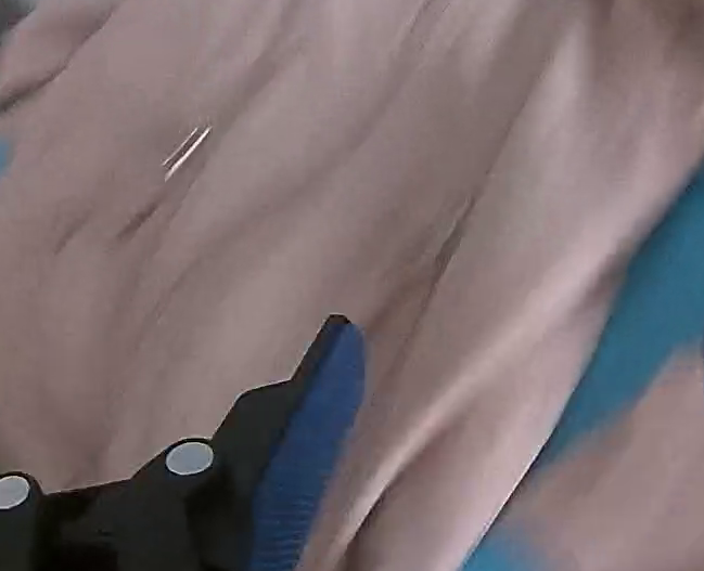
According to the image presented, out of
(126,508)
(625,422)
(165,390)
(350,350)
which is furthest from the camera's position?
(165,390)

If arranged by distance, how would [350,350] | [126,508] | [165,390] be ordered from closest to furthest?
[126,508], [350,350], [165,390]

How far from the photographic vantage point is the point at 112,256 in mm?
271

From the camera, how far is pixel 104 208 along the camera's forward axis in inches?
11.58

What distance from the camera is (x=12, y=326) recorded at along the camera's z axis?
281 millimetres

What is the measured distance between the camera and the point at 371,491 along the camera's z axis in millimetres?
160

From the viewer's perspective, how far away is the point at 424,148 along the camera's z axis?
8.80 inches

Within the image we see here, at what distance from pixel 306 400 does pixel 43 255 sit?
0.820 feet

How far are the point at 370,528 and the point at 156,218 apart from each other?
6.41 inches

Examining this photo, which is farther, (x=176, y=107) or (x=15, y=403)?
(x=176, y=107)

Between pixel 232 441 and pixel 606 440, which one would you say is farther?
pixel 606 440

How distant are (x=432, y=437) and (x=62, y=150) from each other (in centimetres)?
27.7

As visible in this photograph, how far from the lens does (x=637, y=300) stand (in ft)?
0.531

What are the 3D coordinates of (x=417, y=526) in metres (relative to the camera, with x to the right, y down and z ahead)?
(0.013, 0.057, 0.152)

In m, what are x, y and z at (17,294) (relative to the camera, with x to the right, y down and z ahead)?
(-0.159, 0.011, 0.292)

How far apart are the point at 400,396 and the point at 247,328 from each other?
0.064 meters

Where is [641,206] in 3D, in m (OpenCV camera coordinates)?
(0.078, -0.020, 0.170)

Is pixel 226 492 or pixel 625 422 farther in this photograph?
pixel 625 422

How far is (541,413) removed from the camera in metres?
0.157

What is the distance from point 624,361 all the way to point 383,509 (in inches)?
2.72

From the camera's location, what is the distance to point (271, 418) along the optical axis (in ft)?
0.295

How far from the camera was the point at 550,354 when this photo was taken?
0.162 m
